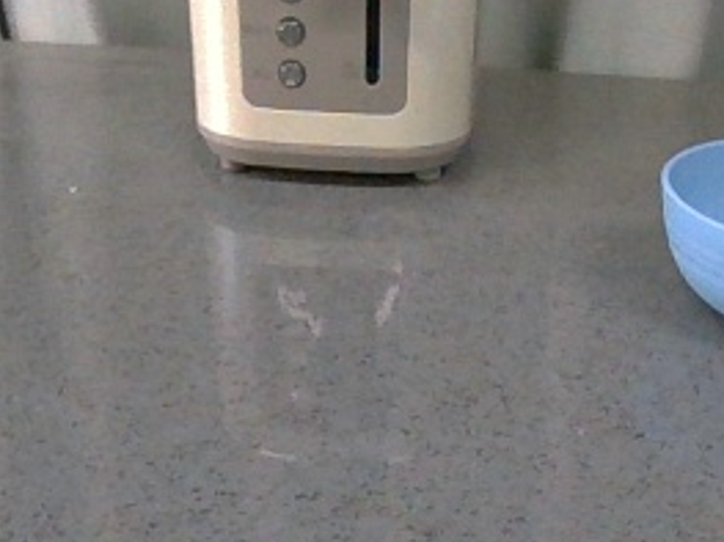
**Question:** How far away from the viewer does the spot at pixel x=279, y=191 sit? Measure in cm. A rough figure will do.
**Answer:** 61 centimetres

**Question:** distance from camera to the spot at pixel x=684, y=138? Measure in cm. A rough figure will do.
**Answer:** 70 centimetres

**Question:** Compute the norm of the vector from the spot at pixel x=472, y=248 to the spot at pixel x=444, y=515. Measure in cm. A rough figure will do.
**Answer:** 21 centimetres

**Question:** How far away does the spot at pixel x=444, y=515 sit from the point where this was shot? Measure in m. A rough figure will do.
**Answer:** 0.34 metres

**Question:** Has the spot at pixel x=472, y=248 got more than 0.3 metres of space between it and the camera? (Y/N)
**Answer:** Y

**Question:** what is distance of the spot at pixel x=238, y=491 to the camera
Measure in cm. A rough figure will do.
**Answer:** 36 centimetres

